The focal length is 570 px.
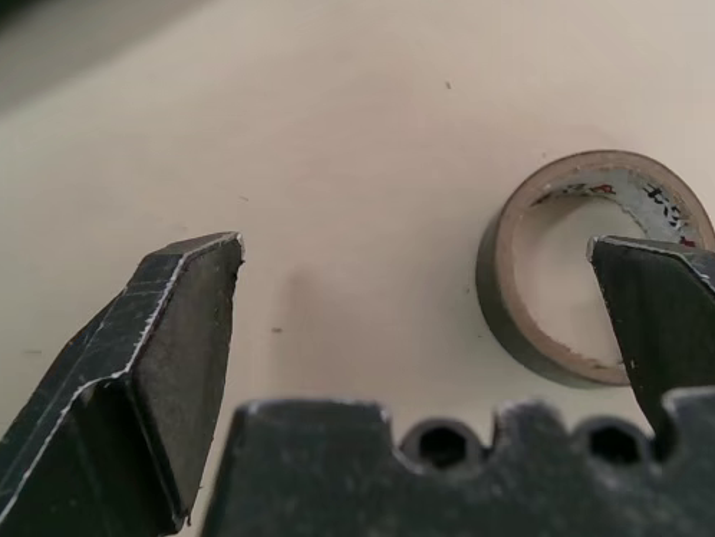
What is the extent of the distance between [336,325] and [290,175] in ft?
0.115

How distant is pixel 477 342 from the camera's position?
120 mm

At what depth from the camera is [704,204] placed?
12.5 centimetres

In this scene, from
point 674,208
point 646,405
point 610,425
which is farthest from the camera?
point 674,208

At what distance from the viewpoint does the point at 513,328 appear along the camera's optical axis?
4.34 inches

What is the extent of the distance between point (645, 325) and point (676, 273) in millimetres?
14

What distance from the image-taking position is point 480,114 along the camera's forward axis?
0.430 feet

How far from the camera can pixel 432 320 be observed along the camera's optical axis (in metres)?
0.120

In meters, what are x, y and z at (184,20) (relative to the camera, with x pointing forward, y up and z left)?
(0.135, 0.059, 0.041)

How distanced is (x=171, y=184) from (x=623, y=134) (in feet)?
0.341

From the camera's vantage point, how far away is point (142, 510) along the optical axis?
67 millimetres

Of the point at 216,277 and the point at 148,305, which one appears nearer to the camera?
the point at 148,305

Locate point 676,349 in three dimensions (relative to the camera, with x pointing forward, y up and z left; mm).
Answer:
(77, -11, -44)

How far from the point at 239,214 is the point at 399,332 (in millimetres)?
43

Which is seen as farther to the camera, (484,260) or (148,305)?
(484,260)

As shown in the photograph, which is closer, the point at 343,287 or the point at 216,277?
the point at 216,277

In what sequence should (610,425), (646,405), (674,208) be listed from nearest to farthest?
(610,425)
(646,405)
(674,208)

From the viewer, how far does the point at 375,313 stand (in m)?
0.121

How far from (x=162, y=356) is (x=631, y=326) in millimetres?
70

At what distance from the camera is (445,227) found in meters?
0.125

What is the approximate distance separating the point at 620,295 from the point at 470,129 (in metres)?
0.055

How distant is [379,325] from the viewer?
12.0 cm

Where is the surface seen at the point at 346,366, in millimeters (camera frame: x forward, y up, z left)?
(118, -20, 2)
